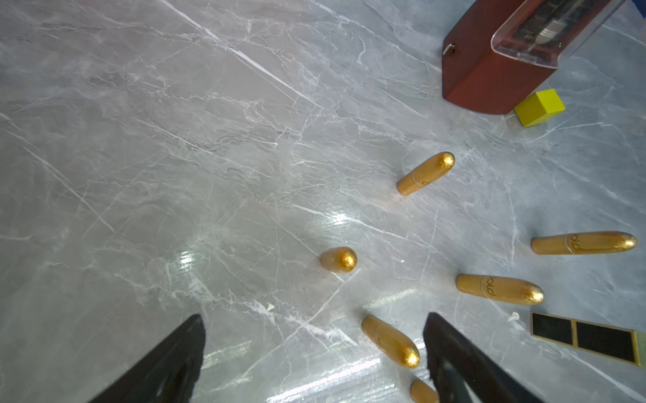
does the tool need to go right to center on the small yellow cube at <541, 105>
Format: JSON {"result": true}
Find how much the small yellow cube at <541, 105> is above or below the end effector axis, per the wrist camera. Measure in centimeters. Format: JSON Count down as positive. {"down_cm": -5.7}
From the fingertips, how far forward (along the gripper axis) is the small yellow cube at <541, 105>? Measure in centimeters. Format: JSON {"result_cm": 22.7}
